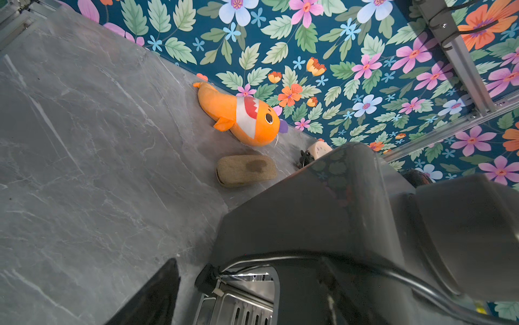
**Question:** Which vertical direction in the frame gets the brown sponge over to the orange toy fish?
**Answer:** up

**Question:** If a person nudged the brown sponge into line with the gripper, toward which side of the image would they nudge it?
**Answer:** right

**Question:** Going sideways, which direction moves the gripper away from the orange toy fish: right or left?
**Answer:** right

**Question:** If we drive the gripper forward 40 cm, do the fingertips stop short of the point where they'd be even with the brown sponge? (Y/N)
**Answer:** N

